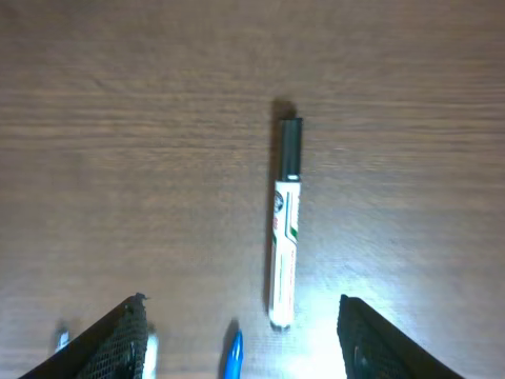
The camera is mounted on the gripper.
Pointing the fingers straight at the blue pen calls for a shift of 7 mm left and 131 mm down.
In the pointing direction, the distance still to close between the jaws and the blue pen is 92 mm.
